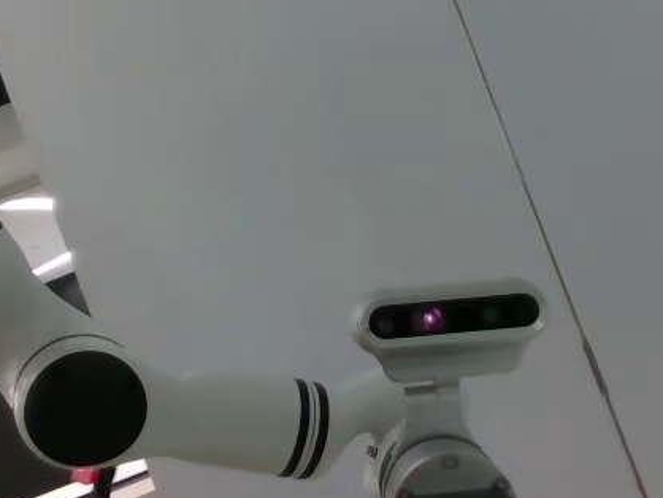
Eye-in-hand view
The camera sees the surface at 633,86 at a depth of 29 in.
The surface at 151,154 appears at a camera distance of 30 in.
Seen from the camera, the surface at 97,186 lies at a depth of 30 in.
The surface at 470,70 is at a depth of 29 in.
The distance from the camera to the surface at 338,206 is 29 in.
In this image, the depth of the surface at 119,329 is roughly 30 in.
The surface at 616,86 sits 29 in from the camera.
